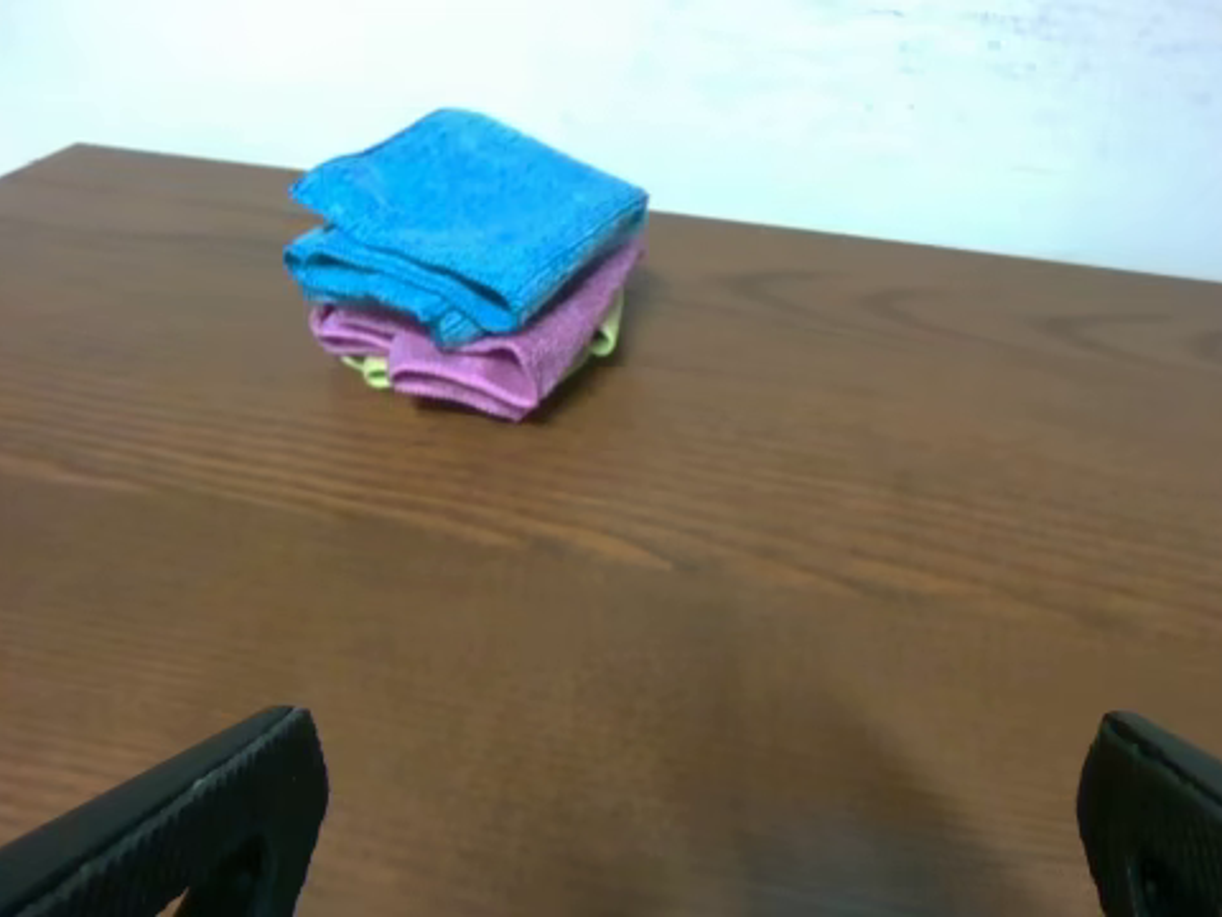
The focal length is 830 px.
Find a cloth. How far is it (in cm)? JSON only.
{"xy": [472, 217], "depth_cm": 37.7}
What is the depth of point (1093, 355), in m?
0.487
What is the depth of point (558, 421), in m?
0.400
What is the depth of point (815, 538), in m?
0.348
